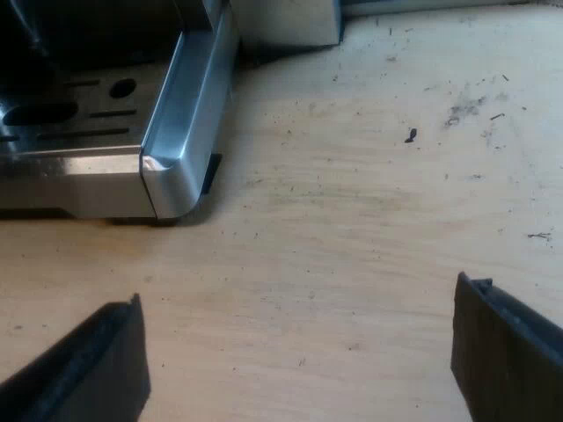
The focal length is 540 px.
1. Need depth of the drip tray at pixel (176, 149) from the camera. Round it.
13 in
2. More than 30 in between the camera and point (342, 145)? True or false?
false
3. Depth reading at point (348, 240)? Round it.
13 in
4. What's the camera's distance to the light wooden table at pixel (352, 229)? Round it.
13 in
5. which one closer to camera, point (383, 78) or point (179, 177)?
point (179, 177)
6. Depth-wise, which is further back, point (222, 118) or point (66, 200)?
point (222, 118)
7. How far away does point (75, 113) sit from the point where this was shot? Round it.
15 in
8. Estimate the distance that separates point (342, 145) and point (75, 113). Round it.
7 in
